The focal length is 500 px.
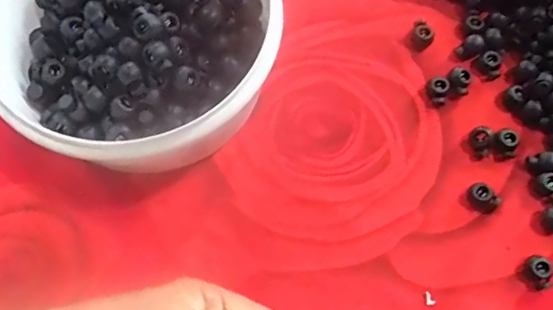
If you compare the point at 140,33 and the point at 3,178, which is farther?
the point at 3,178

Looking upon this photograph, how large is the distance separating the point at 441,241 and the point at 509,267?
0.041 metres

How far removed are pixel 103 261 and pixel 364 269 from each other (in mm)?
157

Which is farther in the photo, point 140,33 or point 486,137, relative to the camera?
point 486,137

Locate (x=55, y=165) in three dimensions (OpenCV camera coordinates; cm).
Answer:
(-13.9, 0.7, 31.4)

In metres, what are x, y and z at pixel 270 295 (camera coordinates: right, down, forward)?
(-0.004, 0.084, 0.299)

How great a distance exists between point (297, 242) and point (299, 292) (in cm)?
2.9

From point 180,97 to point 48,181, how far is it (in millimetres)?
104

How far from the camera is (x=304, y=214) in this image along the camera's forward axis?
313mm

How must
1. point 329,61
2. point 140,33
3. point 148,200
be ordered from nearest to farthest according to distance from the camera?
point 140,33 < point 148,200 < point 329,61

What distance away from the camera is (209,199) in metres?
0.312

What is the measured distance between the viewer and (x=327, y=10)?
1.165 ft

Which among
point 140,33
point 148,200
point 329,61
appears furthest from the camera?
point 329,61

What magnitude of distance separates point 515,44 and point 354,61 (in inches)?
4.36

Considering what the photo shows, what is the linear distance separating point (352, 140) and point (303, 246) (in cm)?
7.6

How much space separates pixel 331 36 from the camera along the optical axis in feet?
1.144

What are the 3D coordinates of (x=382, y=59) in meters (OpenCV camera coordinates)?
(0.074, -0.066, 0.345)

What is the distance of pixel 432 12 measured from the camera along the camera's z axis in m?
0.357

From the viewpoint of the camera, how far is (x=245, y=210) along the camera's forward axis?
1.023 ft

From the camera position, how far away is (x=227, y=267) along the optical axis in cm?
30.3

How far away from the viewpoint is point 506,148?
31.7 cm

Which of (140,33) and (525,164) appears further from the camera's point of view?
(525,164)

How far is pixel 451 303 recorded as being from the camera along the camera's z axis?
0.955ft
